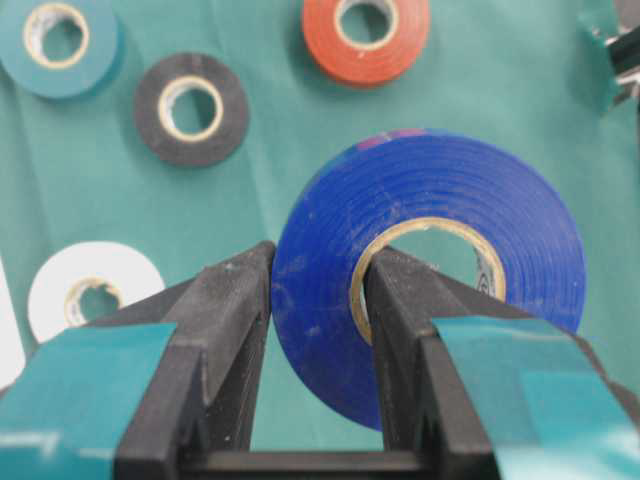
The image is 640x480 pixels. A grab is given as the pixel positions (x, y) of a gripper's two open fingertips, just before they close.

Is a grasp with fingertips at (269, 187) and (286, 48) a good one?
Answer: No

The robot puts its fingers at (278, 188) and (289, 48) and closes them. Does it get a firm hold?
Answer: No

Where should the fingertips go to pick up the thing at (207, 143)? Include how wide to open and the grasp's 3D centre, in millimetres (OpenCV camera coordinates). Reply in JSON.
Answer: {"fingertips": [[140, 163], [248, 64]], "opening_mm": 89, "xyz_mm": [-71, -74, 387]}

